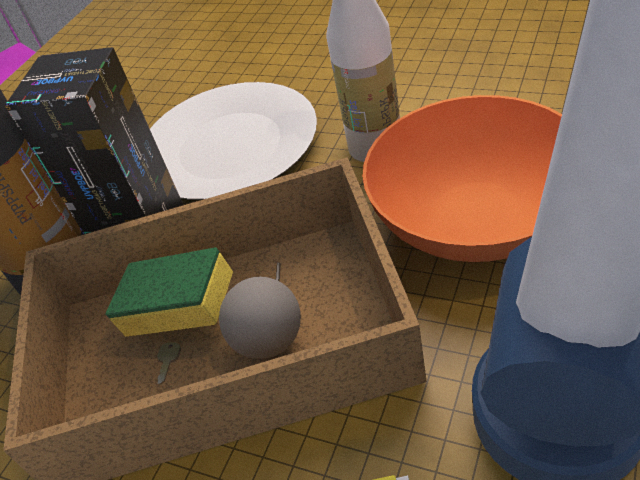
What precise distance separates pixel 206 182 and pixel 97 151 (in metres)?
0.17

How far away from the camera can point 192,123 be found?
826mm

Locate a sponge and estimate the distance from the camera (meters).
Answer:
(170,293), 0.557 meters

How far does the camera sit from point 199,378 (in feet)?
1.88

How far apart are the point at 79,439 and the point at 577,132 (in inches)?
15.18

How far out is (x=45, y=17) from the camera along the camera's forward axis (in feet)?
10.82

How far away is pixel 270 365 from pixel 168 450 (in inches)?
4.45

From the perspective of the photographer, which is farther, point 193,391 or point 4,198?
point 4,198

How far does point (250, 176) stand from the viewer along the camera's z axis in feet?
2.40

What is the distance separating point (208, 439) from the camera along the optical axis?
0.52 metres

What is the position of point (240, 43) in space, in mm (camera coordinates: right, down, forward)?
(-110, -273, 954)

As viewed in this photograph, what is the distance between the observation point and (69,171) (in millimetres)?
603

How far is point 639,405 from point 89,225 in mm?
492

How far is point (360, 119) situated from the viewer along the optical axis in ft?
2.26

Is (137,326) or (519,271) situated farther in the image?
(137,326)

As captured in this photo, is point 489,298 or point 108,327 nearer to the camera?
point 489,298

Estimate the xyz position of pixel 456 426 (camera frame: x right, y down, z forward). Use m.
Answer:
(0.100, 0.137, 0.505)

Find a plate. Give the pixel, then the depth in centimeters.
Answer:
(233, 137), 79.7 centimeters

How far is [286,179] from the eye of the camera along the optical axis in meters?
0.62
